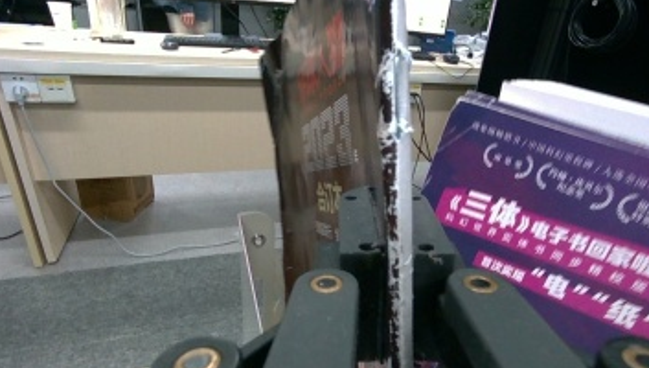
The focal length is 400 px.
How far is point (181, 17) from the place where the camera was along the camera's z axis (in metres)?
1.695

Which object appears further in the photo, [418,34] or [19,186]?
[418,34]

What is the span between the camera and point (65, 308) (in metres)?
1.334

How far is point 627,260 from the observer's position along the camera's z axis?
18.5 cm

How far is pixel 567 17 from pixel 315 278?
1430 millimetres

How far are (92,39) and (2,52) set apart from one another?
0.299 m

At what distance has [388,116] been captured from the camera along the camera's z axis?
2.68 inches

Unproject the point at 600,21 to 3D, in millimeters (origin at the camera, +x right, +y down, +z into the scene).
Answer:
(800, -472, 1109)

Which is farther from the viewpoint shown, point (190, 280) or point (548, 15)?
point (190, 280)

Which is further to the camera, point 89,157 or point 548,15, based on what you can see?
point 89,157

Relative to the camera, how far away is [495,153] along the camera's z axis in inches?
9.37

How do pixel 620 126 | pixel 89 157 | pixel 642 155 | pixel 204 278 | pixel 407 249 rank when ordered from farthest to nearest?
pixel 204 278 > pixel 89 157 > pixel 620 126 > pixel 642 155 > pixel 407 249

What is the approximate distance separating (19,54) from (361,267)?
57.49 inches

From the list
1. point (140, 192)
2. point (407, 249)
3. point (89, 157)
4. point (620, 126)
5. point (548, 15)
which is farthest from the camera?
point (140, 192)

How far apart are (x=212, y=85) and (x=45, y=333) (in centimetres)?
91.9

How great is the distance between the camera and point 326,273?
0.245 feet

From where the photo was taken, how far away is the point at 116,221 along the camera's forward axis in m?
1.810

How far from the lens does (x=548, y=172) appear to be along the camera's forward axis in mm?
216

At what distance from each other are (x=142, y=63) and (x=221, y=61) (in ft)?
0.771

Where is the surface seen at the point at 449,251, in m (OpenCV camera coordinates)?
(0.026, 0.014, 0.080)

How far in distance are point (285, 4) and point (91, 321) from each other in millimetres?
1447

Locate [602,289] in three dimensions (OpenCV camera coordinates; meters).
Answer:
(0.141, 0.054, 0.192)

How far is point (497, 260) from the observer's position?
0.234 meters
